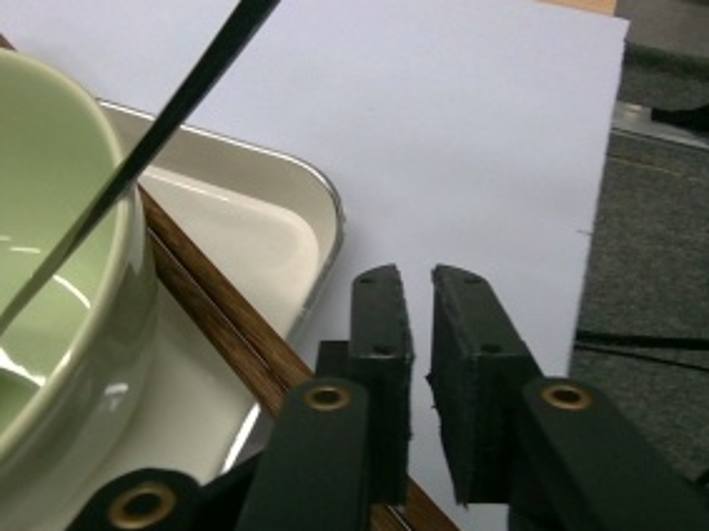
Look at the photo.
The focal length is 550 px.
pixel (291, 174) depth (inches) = 7
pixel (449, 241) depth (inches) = 7
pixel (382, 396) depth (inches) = 3
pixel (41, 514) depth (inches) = 4
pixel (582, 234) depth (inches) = 7
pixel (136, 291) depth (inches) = 4
